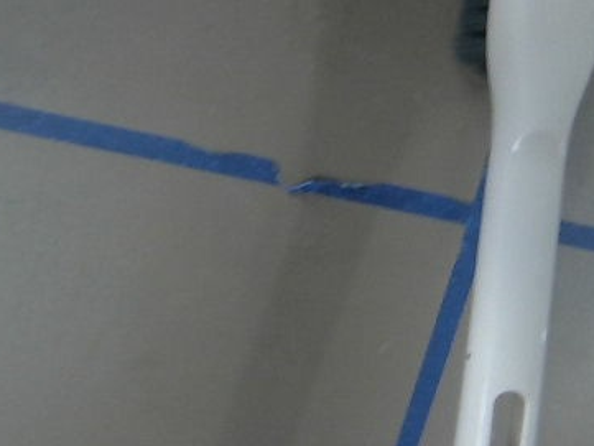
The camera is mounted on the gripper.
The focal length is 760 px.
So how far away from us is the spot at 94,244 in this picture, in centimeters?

approximately 29.8 centimeters

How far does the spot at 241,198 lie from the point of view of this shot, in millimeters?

approximately 297 millimeters

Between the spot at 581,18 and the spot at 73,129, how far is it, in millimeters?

approximately 180 millimeters

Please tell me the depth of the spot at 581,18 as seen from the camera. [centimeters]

approximately 23.7 centimeters

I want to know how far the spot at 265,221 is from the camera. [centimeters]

approximately 30.1 centimeters

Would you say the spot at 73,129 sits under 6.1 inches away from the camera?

no

